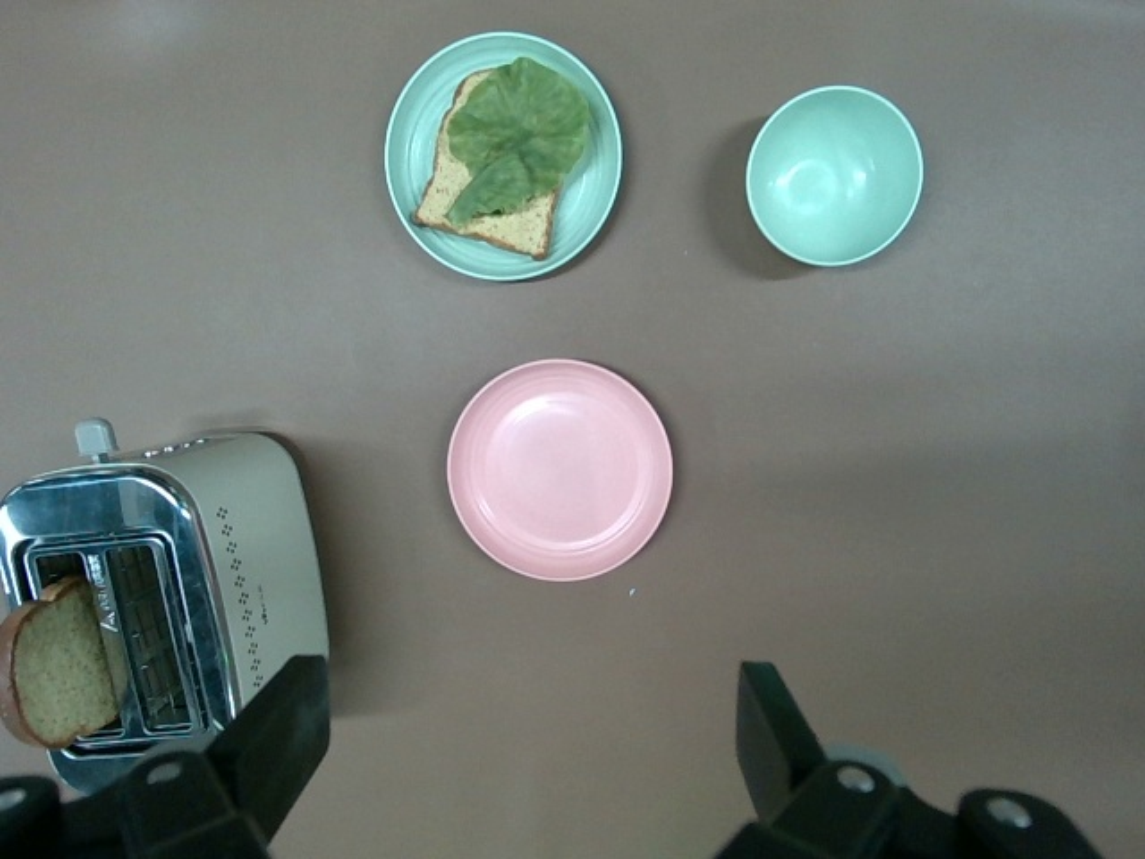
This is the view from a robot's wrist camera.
- will need to grip the round pastel pink plate near (559, 448), how wide is it
[1] 0.200 m
[2] 0.404 m
[3] 1.640 m
[4] 0.814 m
- [1] 0.200 m
- Which is the closer of the two, the toaster or the round light blue plate near (585, 201)?
[1] the round light blue plate
[2] the toaster
- [2] the toaster
